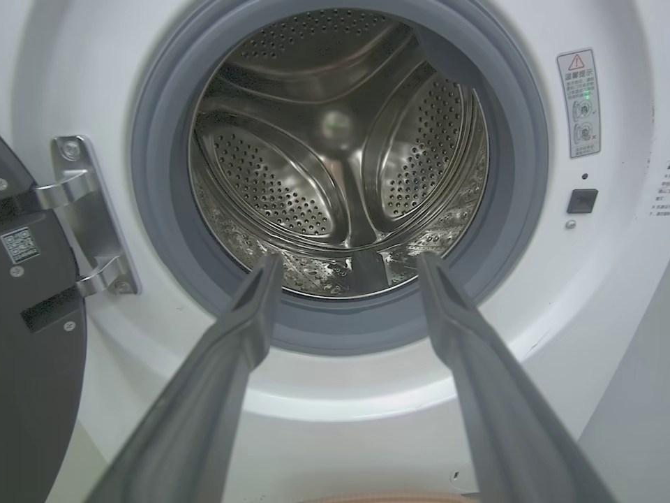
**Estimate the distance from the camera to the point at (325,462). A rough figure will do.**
441 mm

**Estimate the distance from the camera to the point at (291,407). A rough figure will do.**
398 mm

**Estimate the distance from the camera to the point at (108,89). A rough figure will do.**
248 mm

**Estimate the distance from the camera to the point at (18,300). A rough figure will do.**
240 mm

